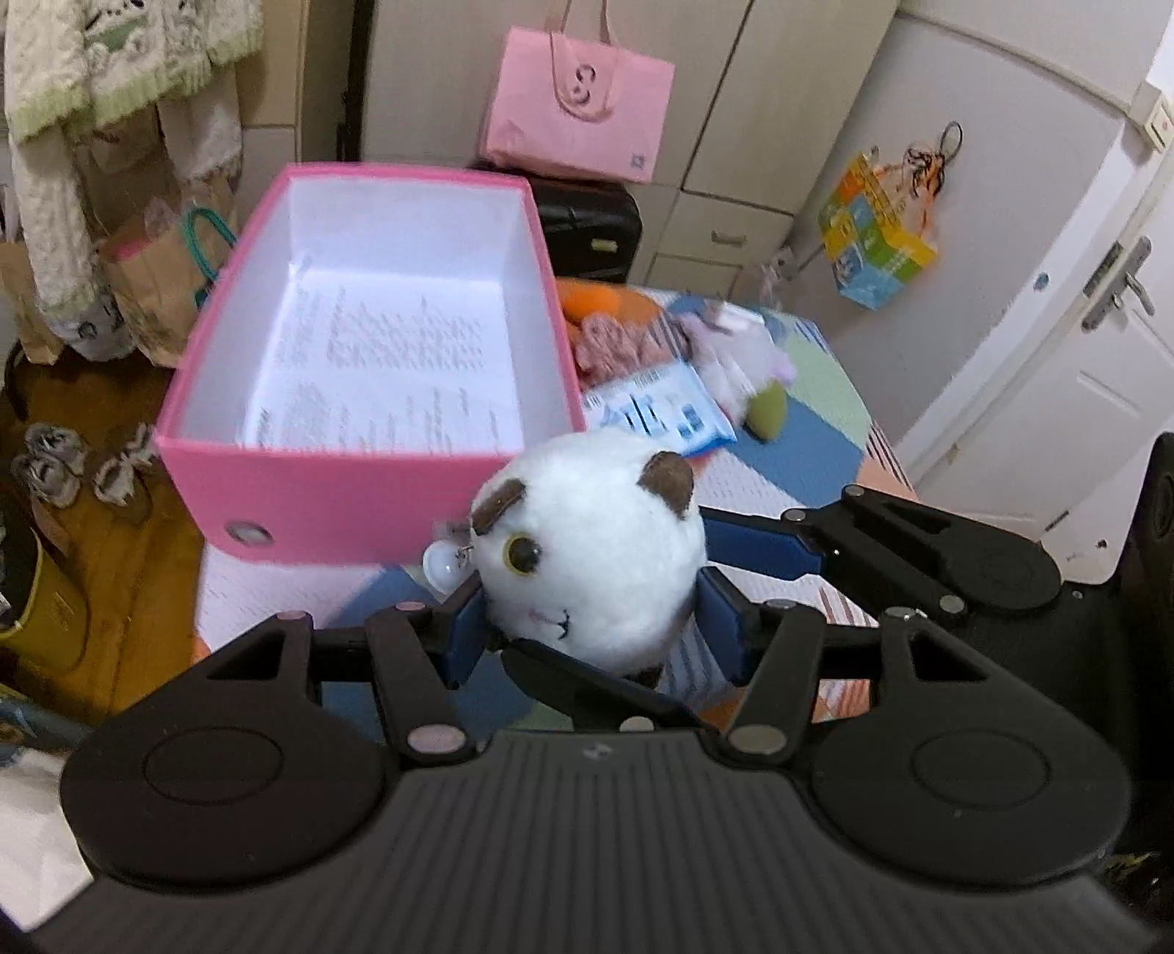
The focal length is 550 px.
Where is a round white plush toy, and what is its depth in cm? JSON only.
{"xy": [602, 529], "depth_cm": 12.6}
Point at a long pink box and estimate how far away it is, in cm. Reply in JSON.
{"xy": [353, 507], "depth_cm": 24.3}
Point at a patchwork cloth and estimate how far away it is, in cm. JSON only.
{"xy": [808, 456], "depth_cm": 46.0}
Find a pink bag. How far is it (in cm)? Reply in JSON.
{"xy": [580, 103], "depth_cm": 84.1}
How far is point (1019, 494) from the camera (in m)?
1.11
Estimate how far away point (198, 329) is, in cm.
22.9
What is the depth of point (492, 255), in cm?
45.8
